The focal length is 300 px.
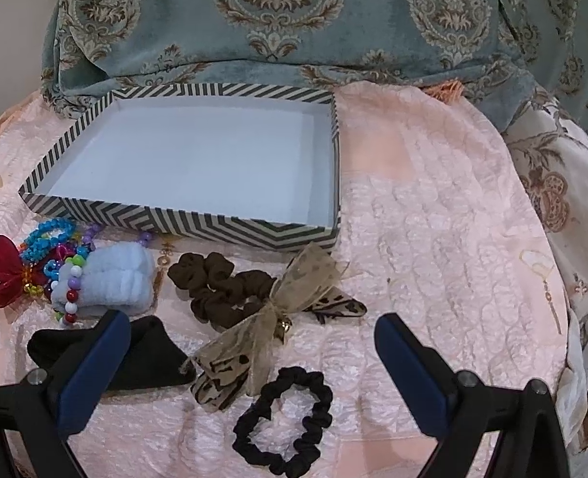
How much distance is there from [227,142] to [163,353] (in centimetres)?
24.8

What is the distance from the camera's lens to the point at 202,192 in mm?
274

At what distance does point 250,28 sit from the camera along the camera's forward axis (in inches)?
14.51

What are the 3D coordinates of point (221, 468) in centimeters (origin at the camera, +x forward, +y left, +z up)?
(13.6, 3.7, -14.0)

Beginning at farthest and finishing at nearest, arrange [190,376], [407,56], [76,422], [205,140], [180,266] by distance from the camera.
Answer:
[407,56]
[205,140]
[180,266]
[190,376]
[76,422]

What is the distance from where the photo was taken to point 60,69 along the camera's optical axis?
355 mm

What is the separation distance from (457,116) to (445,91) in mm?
107

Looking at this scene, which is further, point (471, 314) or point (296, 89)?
point (296, 89)

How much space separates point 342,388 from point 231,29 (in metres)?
0.476

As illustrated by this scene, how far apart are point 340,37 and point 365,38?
41 millimetres

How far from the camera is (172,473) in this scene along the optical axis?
0.424 ft

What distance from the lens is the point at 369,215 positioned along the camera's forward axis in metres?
0.271

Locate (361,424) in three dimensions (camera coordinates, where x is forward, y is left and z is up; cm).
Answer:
(16.1, -4.7, -11.8)

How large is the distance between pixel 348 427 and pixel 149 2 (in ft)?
1.921

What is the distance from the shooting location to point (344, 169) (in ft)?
1.006

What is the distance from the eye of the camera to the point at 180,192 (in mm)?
273

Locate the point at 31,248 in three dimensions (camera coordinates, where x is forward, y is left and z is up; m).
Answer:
(0.199, 0.245, -0.012)

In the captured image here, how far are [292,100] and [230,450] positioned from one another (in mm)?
375

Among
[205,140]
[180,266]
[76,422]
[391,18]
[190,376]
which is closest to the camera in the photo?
[76,422]

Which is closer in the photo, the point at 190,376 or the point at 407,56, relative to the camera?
the point at 190,376

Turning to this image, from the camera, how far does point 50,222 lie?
0.767ft

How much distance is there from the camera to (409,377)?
8.2cm

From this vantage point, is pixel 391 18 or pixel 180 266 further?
pixel 391 18
